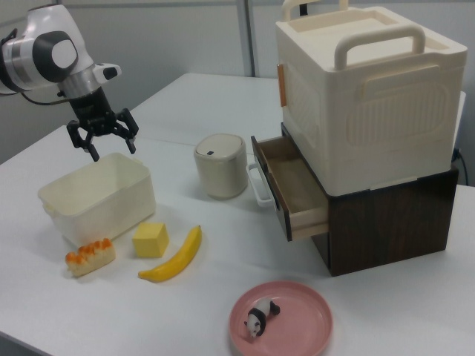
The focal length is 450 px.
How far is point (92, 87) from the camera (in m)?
0.934
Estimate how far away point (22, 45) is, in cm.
80.1
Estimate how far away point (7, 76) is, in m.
0.818
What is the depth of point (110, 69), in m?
0.961
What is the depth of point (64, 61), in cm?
83.4
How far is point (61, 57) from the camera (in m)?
0.827
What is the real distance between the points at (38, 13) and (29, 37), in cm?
6.1
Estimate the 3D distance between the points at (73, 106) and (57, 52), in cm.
16.1
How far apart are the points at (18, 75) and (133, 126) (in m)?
0.272
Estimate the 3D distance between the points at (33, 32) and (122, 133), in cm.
27.8
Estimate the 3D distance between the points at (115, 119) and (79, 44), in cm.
17.6
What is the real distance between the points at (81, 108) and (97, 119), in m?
0.051
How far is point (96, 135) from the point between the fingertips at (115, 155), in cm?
6.7
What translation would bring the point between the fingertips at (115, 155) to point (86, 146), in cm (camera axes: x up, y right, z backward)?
1.9, -5.9, 2.6
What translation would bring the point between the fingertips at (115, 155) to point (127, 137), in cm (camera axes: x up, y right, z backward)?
3.8, 3.8, 4.3
